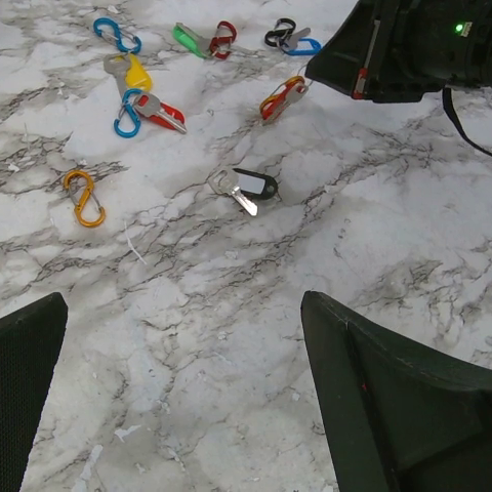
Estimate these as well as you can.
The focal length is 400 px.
[request] Is it accurate to tell a viewer of this photo that the blue clip at (103,21) sits on the right side of the red clip at (218,46)?
[reply] no
[request] From the camera's view, which side of the gripper, right or left, is the same side the black-tagged key at (257,187) is on?
[reply] right
[request] If I add a logo on one half, which half keeps it off the blue clip at (103,21), right or left?
[reply] right
[request] If a waterline drawn on the image rose steadily from its bottom edge, which of the orange clip at (75,173) or the red clip at (218,46) would it reach first?
[reply] the orange clip
